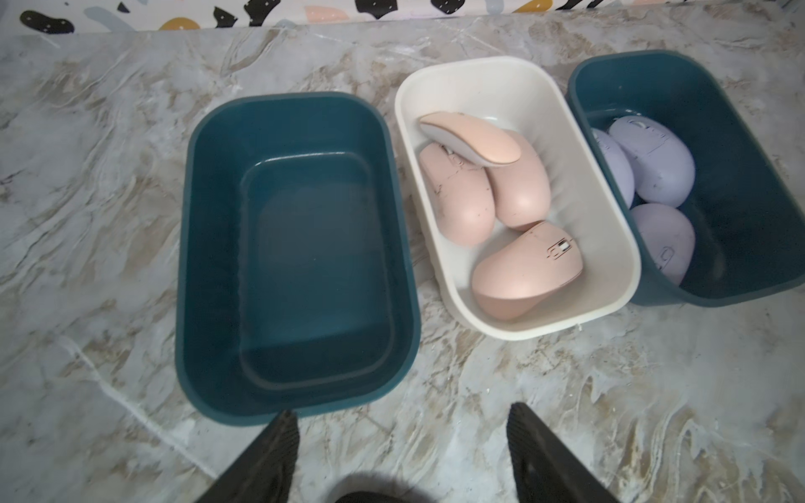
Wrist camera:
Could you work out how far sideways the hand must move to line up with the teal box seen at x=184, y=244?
Maybe 152 millimeters left.
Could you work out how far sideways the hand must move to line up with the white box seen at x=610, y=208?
Maybe 177 millimeters right.
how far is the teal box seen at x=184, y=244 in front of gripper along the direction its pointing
Looks like 122 millimeters.
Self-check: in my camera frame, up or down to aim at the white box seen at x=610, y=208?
It's up.
